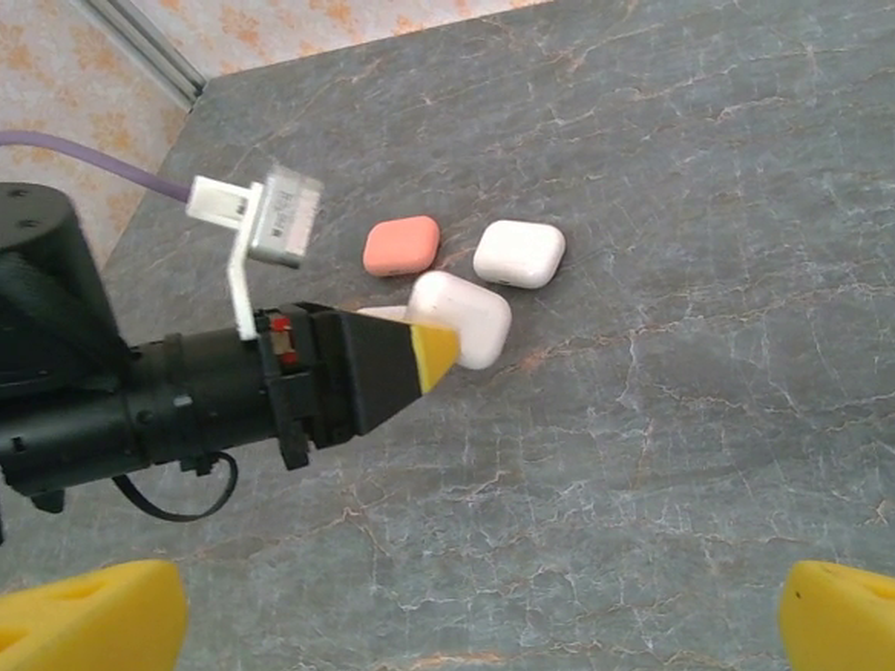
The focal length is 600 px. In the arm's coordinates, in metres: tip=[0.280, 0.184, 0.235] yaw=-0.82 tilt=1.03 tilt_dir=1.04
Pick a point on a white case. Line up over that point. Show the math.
White case: pixel (520, 253)
Spot straight below the gripper: (694, 656)
Error right in the image ≈ -0.065 m
Error up in the image ≈ 0.234 m
Image right, in the arm's axes = (cos(yaw), sin(yaw)) = (cos(-0.82), sin(-0.82)) = (0.682, -0.731)
Image up, in the arm's axes = (-sin(yaw), cos(yaw)) = (0.731, 0.682)
Move = error right · image right + error up · image up = -0.065 · (0.682, -0.731) + 0.234 · (0.731, 0.682) = (0.127, 0.207) m
Target = tip + move = (0.280, 0.184) + (0.127, 0.207) = (0.407, 0.391) m
Distance to move = √(0.127² + 0.207²) = 0.243 m
Already lined up (within 0.02 m)? 0.243 ≥ 0.02, so no
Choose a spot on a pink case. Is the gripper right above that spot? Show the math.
Pink case: pixel (400, 247)
Spot straight below the gripper: (694, 656)
Error right in the image ≈ -0.157 m
Error up in the image ≈ 0.272 m
Image right, in the arm's axes = (cos(yaw), sin(yaw)) = (cos(-0.82), sin(-0.82)) = (0.682, -0.731)
Image up, in the arm's axes = (-sin(yaw), cos(yaw)) = (0.731, 0.682)
Move = error right · image right + error up · image up = -0.157 · (0.682, -0.731) + 0.272 · (0.731, 0.682) = (0.092, 0.300) m
Target = tip + move = (0.280, 0.184) + (0.092, 0.300) = (0.372, 0.484) m
Distance to move = √(0.092² + 0.300²) = 0.314 m
Lined up (within 0.02 m)? 0.314 ≥ 0.02, so no
